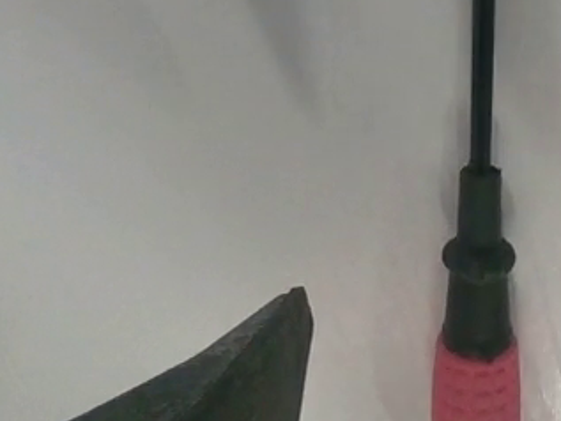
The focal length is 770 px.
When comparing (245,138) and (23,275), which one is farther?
(23,275)

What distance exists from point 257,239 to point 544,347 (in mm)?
72

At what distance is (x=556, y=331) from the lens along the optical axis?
0.169m

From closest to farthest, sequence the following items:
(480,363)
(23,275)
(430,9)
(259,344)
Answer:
(259,344) → (430,9) → (480,363) → (23,275)

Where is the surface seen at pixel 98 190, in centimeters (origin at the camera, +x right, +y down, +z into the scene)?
(-4.0, -0.5, 19.0)

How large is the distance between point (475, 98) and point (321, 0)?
1.38 inches

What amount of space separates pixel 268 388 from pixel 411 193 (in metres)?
0.063

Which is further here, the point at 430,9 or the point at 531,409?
the point at 531,409

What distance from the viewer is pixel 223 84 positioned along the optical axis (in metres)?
0.166

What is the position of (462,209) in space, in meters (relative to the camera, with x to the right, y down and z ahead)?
(0.038, 0.000, 0.157)

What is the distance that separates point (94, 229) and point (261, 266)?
0.133 ft

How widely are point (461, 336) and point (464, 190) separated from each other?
0.034 m

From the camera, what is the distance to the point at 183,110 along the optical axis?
0.564 ft

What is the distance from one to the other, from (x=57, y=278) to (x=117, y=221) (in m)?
0.027

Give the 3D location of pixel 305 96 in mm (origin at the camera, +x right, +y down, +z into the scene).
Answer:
(6, -23, 161)

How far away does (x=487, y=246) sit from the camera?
0.514ft

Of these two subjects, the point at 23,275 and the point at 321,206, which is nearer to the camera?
the point at 321,206

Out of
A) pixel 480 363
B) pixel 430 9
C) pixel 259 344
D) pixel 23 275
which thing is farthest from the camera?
pixel 23 275

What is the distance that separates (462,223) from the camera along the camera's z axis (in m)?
0.158

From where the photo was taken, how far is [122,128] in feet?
0.588

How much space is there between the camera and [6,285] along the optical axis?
0.705 ft

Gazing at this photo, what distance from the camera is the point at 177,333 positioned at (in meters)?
0.205

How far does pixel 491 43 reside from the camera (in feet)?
0.466
